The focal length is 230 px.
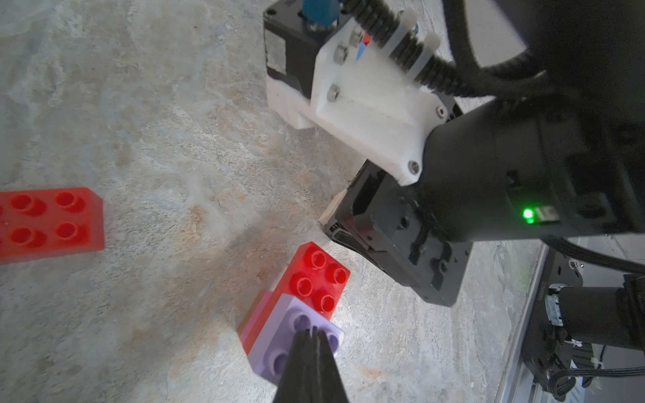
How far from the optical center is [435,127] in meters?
0.106

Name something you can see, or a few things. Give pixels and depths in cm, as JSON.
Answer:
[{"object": "loose red oblong brick", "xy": [49, 223], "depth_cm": 11.0}, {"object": "lilac brick", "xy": [279, 338], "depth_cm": 9.9}, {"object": "red square brick", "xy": [319, 279], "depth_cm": 13.6}]

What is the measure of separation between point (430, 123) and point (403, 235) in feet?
0.169

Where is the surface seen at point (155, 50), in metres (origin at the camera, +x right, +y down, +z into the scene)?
(-0.117, -0.112, 0.167)

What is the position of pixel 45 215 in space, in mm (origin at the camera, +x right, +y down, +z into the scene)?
(-130, 2, 110)

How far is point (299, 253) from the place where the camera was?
0.466 feet

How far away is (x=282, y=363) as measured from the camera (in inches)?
3.75

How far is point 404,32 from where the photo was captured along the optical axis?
84 millimetres

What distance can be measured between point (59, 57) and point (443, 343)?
0.366 m

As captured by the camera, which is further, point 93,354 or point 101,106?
point 101,106

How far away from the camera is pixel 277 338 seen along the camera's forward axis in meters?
0.099

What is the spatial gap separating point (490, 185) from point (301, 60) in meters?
0.091

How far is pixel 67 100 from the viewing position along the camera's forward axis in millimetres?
138

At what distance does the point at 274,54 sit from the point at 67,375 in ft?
0.588

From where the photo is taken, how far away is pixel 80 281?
0.122 metres

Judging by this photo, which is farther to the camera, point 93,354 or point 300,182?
point 300,182

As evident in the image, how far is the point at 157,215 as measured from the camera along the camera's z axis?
14.4 centimetres

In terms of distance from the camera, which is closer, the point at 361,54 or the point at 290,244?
the point at 361,54
